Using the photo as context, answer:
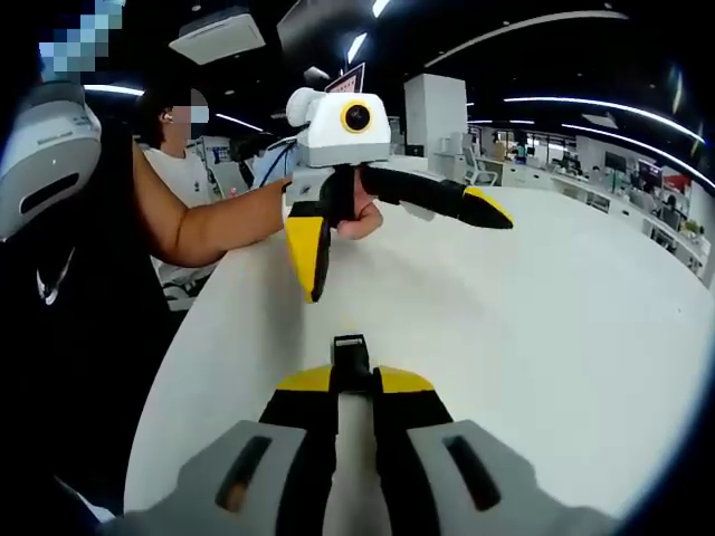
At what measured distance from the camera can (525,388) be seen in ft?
0.333

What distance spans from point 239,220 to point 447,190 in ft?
0.905

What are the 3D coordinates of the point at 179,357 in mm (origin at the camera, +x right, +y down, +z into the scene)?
(-146, 76, 141)

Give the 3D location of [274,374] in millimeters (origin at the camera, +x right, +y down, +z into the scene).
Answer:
(-54, 71, 135)

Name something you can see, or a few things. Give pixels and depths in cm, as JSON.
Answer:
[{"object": "table", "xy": [536, 335], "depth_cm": 13.5}]

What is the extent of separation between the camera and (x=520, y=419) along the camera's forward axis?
8.5 cm

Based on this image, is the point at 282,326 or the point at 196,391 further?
the point at 282,326

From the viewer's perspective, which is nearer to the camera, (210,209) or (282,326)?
(282,326)

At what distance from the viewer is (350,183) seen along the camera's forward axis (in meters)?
0.213

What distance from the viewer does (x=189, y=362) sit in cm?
13.8

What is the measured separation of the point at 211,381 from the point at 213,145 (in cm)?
670.5

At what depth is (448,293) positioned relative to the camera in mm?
199

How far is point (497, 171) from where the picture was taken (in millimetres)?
2655

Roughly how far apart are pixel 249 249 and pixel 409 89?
559.3cm

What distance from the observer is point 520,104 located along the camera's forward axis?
3.307 m

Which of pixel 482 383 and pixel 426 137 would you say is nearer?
pixel 482 383

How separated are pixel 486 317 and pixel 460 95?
5.412m

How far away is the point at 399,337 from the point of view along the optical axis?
15.9cm
